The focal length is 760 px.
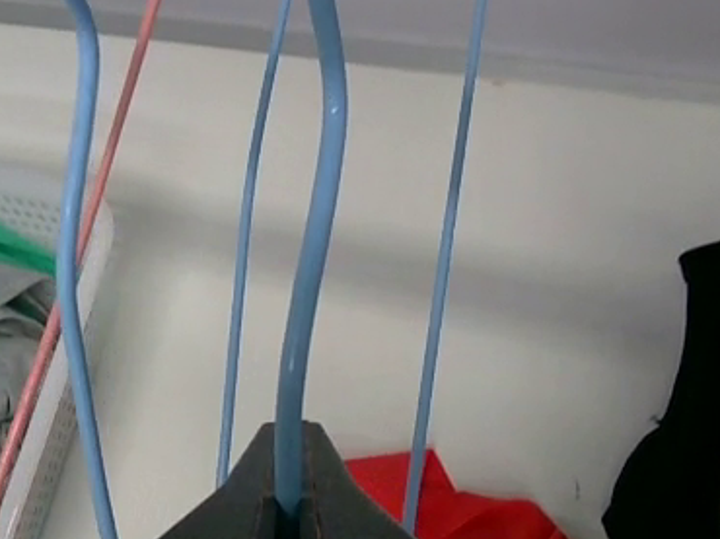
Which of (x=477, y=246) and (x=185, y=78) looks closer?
(x=477, y=246)

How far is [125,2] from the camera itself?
0.669m

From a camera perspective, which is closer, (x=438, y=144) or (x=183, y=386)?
(x=183, y=386)

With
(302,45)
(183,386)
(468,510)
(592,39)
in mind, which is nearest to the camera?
(468,510)

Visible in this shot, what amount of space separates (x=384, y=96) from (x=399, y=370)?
0.221 meters

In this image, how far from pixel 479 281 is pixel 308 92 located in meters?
0.210

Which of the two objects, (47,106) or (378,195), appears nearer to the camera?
(378,195)

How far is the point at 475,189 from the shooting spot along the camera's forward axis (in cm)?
57.2

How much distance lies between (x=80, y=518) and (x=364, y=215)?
0.302 meters

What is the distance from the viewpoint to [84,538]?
505 millimetres

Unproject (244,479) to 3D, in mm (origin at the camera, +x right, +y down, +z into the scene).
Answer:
(-17, 31, 108)

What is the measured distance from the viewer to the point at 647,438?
0.480 meters

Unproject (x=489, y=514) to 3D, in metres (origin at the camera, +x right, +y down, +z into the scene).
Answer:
(0.080, 0.153, 0.466)

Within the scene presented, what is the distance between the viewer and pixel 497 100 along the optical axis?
598 mm

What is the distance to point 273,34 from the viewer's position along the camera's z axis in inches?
25.48

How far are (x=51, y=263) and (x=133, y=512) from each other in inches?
7.40

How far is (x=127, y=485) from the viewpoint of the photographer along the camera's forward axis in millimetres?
516

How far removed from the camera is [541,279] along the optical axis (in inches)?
21.22

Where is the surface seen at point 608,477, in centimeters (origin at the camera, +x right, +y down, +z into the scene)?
(15.7, 13.3, 48.3)

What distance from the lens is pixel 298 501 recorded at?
10.1cm

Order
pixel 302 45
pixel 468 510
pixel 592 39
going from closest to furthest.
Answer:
pixel 468 510 → pixel 592 39 → pixel 302 45

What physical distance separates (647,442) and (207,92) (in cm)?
42.6
